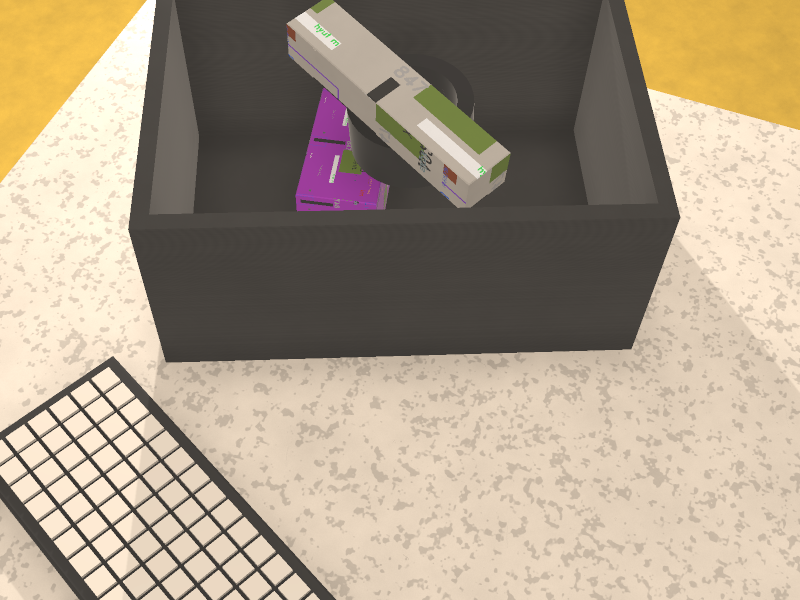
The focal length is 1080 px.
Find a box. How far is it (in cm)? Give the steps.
Pixel: (397, 104)
Opposite edges: (300, 15), (494, 189)
Size in the image = sqrt((494 - 300)^2 + (189 - 15)^2) = 261 px
Real size: about 20.8 cm
Distance = focal length * real size / size in the image = 1080 * 20.8 / 261 = 86.1 cm
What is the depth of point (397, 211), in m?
0.748
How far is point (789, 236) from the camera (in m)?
0.964
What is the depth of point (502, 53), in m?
0.946
